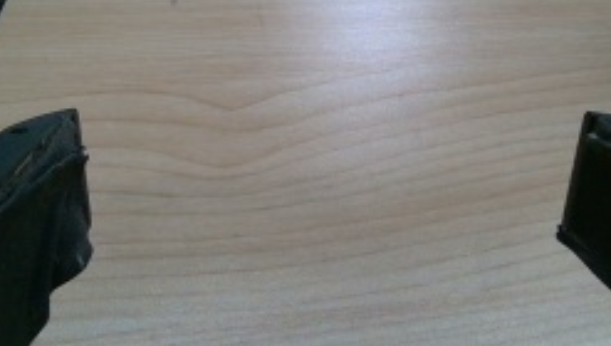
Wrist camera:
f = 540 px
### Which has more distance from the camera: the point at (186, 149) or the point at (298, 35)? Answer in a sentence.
I'd go with the point at (298, 35).

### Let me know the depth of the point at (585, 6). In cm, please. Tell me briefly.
Approximately 28 cm.

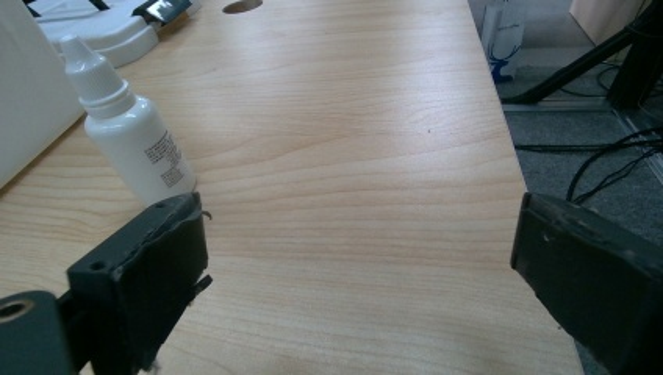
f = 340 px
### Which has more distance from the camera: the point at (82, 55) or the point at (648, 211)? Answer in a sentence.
I'd go with the point at (648, 211).

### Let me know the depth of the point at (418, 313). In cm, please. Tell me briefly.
Approximately 12 cm.

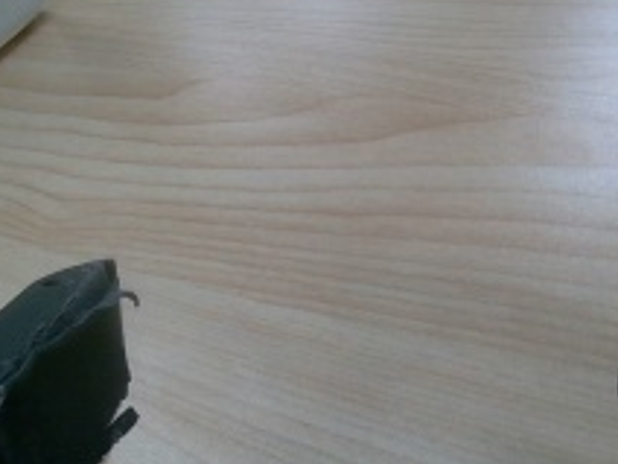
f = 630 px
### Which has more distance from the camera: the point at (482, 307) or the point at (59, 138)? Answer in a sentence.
I'd go with the point at (59, 138).

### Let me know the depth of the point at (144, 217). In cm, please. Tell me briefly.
Approximately 18 cm.

